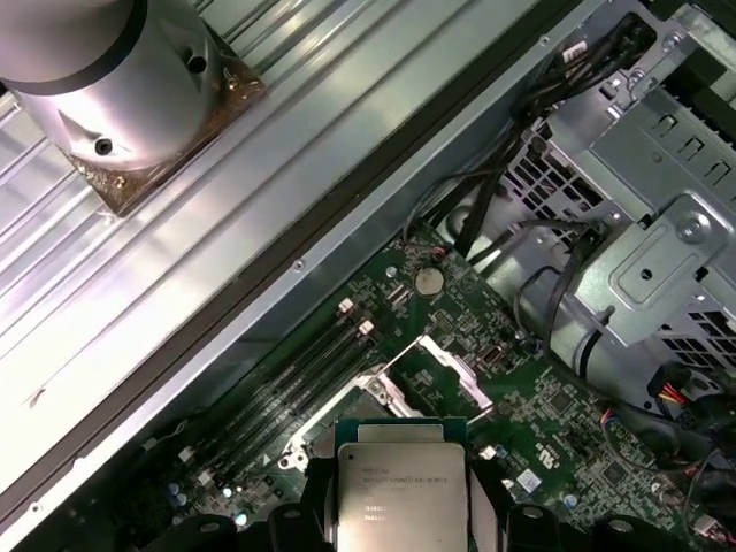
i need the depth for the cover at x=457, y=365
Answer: 26.7 centimetres.
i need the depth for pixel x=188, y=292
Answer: 35.9 centimetres.
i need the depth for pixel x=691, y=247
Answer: 24.1 centimetres.
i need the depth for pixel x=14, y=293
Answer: 36.6 centimetres.
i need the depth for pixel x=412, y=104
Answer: 36.6 centimetres.
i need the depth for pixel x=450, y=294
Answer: 32.5 centimetres.
